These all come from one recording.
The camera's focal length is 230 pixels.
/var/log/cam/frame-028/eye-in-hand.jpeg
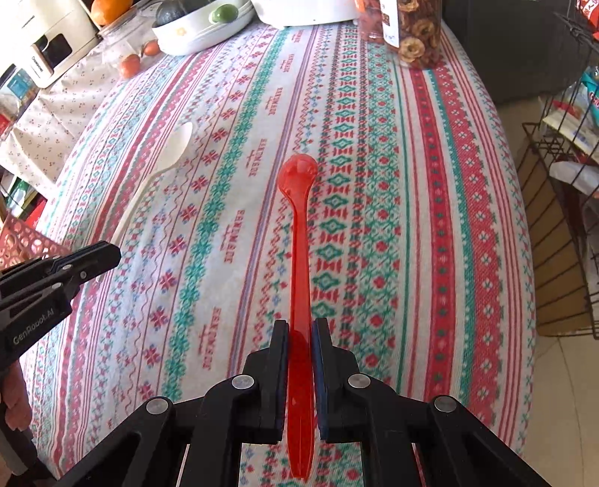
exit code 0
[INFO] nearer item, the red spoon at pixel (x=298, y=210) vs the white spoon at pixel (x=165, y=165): The red spoon.
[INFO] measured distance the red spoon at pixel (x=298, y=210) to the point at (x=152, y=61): 49 cm.
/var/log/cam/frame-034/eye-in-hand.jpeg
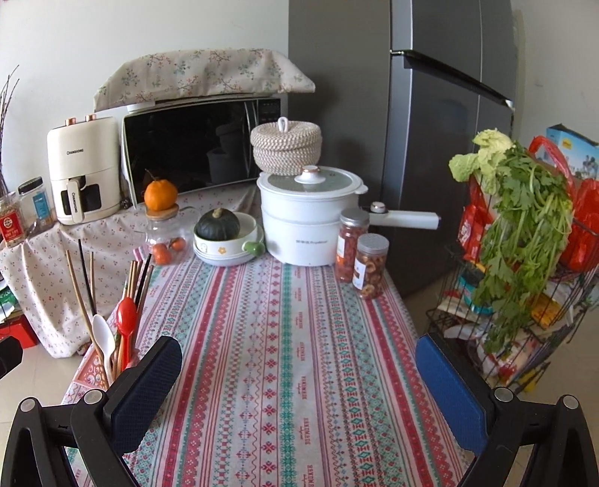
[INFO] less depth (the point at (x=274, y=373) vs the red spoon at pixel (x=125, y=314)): The red spoon at pixel (x=125, y=314).
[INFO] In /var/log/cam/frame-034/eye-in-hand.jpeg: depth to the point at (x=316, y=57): 80 cm.
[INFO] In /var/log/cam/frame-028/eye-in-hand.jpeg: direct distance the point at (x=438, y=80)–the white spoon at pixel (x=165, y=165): 28 cm.
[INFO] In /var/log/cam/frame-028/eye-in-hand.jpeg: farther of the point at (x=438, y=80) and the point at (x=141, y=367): The point at (x=438, y=80).
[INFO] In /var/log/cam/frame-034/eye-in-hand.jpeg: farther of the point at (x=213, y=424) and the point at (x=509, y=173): The point at (x=213, y=424).
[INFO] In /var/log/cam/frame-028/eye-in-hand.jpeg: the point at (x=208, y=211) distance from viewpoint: 20 cm.
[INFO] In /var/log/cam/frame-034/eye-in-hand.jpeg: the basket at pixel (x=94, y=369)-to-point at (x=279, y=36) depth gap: 62 cm.
